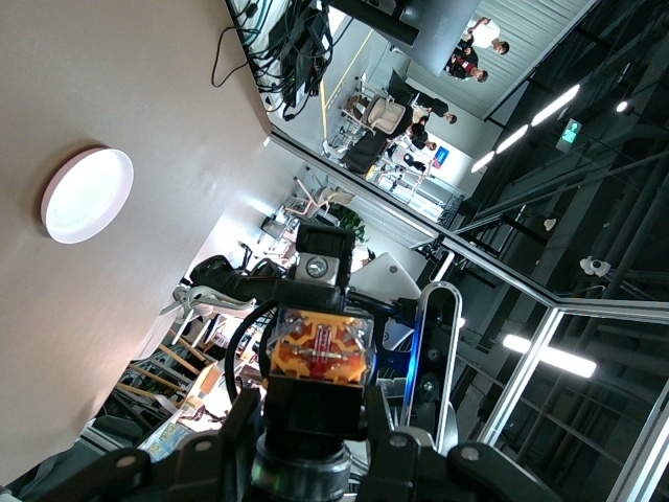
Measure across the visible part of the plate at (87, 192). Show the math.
True size: about 18.2 cm
Edges: (48, 232), (126, 154)
Size in the image = sqrt((126 - 48)^2 + (232 - 154)^2) = 110 px
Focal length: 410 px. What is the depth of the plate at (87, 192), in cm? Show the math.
Depth = focal length * true size / size in the image = 410 * 18.2 / 110 = 67.8 cm
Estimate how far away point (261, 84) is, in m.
1.120
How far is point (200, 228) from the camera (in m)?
1.314
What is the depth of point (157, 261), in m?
1.145
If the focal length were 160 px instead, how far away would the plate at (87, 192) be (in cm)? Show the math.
Depth = focal length * true size / size in the image = 160 * 18.2 / 110 = 26.5 cm
